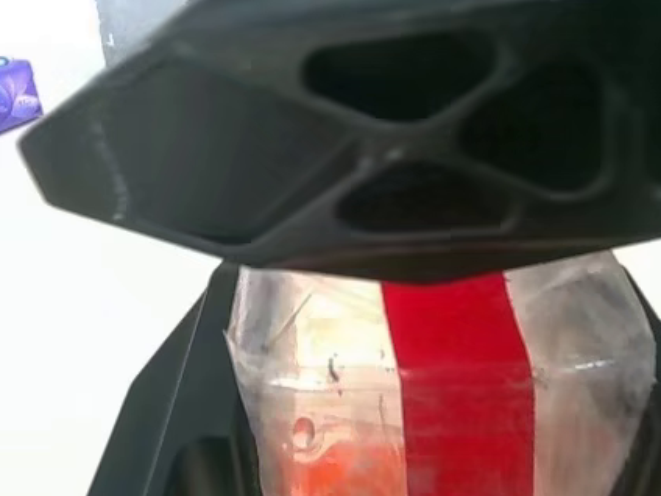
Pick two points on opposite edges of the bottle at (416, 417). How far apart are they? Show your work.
Actual size ~ 3.9 cm
Opposite edges: (252, 425), (644, 408)
Apparent size = sqrt((644 - 252)**2 + (425 - 408)**2) = 392 px
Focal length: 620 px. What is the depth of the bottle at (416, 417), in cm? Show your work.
Depth = focal length * actual size / apparent size = 620 * 3.9 / 392 = 6.2 cm
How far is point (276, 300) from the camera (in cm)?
6.7
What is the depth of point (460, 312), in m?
0.064
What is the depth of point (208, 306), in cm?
7.4
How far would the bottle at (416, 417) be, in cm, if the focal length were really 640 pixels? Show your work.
Depth = focal length * actual size / apparent size = 640 * 3.9 / 392 = 6.4 cm
